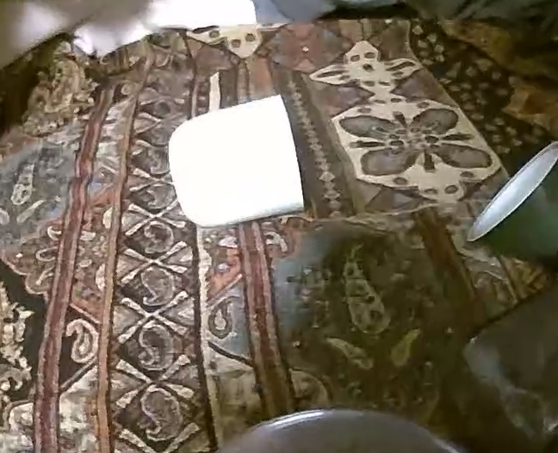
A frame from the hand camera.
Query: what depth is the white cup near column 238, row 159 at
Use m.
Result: 0.274 metres
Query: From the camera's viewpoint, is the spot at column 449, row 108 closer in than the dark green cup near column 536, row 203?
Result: no
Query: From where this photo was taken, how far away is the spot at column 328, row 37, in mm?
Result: 459 millimetres
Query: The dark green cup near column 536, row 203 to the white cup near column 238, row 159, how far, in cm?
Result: 14.9 centimetres
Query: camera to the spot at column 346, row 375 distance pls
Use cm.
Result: 23.3 centimetres
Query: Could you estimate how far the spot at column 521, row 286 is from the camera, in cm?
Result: 26.5 centimetres
